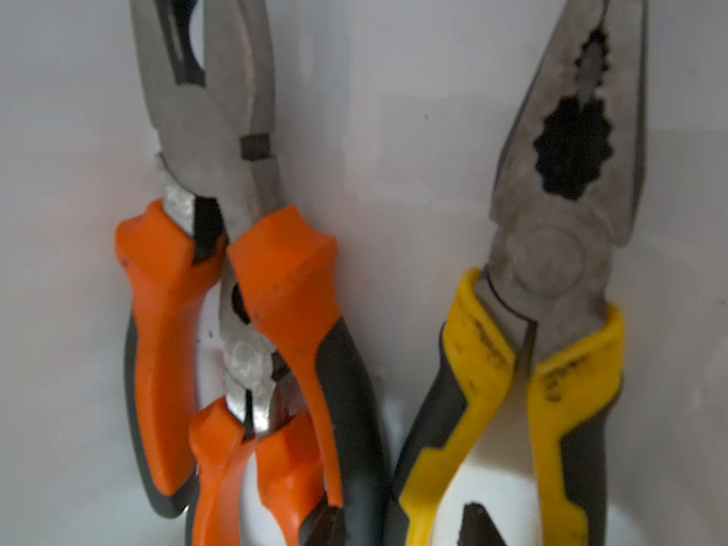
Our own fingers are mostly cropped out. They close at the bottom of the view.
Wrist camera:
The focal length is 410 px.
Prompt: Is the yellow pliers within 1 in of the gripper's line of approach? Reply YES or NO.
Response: NO

